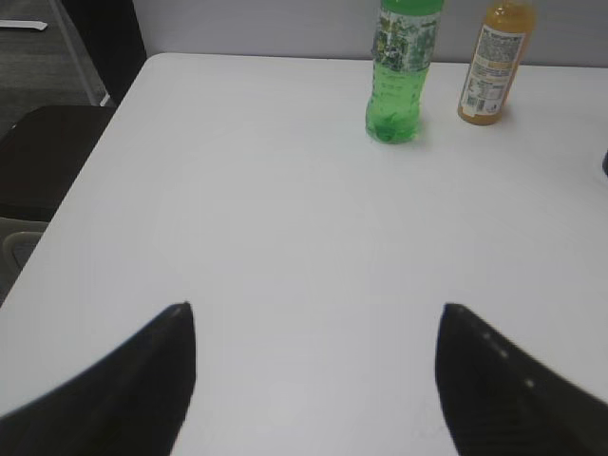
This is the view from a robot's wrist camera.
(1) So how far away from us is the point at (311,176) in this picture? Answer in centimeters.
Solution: 52.7 centimeters.
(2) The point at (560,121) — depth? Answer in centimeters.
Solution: 60.0 centimeters.
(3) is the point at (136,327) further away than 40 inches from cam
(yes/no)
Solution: No.
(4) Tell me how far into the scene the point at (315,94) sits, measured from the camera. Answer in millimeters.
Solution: 643 millimeters.
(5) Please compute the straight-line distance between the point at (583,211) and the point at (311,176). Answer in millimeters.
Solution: 289 millimeters.
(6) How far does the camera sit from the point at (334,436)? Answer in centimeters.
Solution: 33.4 centimeters.
